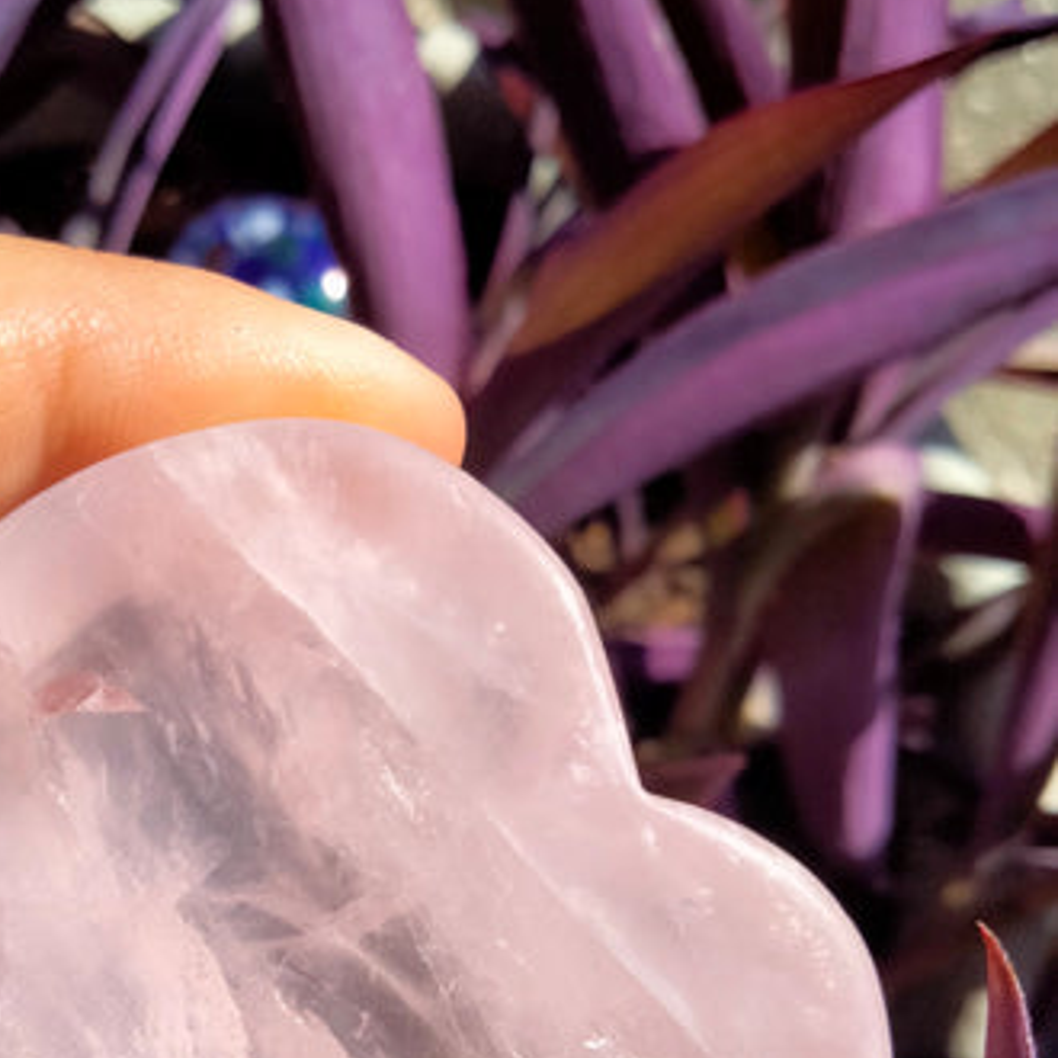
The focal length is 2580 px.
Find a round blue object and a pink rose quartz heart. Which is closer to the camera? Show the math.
Round blue object: at (267, 248), depth ≈ 23.9 cm
Pink rose quartz heart: at (322, 1011), depth ≈ 15.0 cm
Comparison: 15.0 < 23.9
Answer: pink rose quartz heart
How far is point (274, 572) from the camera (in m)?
0.150
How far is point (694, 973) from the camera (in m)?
0.149
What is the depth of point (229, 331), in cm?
17.2
